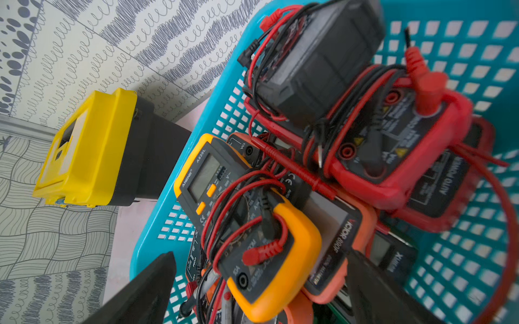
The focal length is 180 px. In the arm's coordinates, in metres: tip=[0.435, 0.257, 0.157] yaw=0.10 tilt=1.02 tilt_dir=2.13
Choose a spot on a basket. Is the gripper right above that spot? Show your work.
Basket: pixel (465, 33)
Where the gripper would land: (268, 260)
Offset right in the picture ≈ 0.121 m
Offset up in the picture ≈ 0.118 m
Picture right, in the arm's axes = (cos(yaw), sin(yaw)) = (cos(0.10), sin(0.10)) = (0.995, 0.100)
Picture up, in the arm's axes = (-sin(yaw), cos(yaw)) = (-0.100, 0.995)
Move = offset right × picture right + offset up × picture up = 0.121 × (0.995, 0.100) + 0.118 × (-0.100, 0.995) = (0.109, 0.130) m
New position = tip + move = (0.435, 0.257) + (0.109, 0.130) = (0.544, 0.387) m
Distance to move = √(0.109² + 0.130²) = 0.170 m
Lined up (within 0.02 m)? 0.170 ≥ 0.02, so no
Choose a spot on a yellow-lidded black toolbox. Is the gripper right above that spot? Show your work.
Yellow-lidded black toolbox: pixel (116, 150)
Where the gripper would land: (268, 260)
Offset right in the picture ≈ -0.248 m
Offset up in the picture ≈ 0.123 m
Picture right, in the arm's axes = (cos(yaw), sin(yaw)) = (cos(0.10), sin(0.10)) = (0.995, 0.100)
Picture up, in the arm's axes = (-sin(yaw), cos(yaw)) = (-0.100, 0.995)
Move = offset right × picture right + offset up × picture up = -0.248 × (0.995, 0.100) + 0.123 × (-0.100, 0.995) = (-0.259, 0.098) m
New position = tip + move = (0.435, 0.257) + (-0.259, 0.098) = (0.176, 0.355) m
Distance to move = √((-0.259)² + 0.098²) = 0.277 m
Lined up (within 0.02 m)? 0.277 ≥ 0.02, so no
